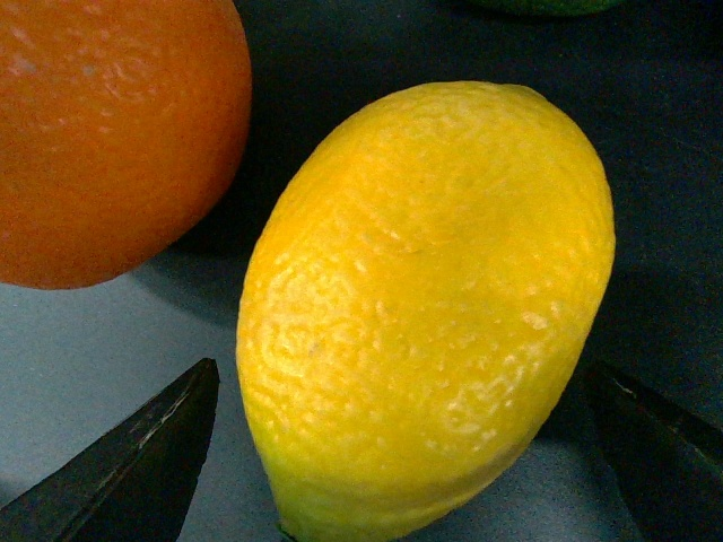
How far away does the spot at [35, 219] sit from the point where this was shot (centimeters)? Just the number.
7.8
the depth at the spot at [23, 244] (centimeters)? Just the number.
8.1
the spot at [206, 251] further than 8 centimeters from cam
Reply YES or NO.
YES
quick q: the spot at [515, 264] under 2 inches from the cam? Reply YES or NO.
NO
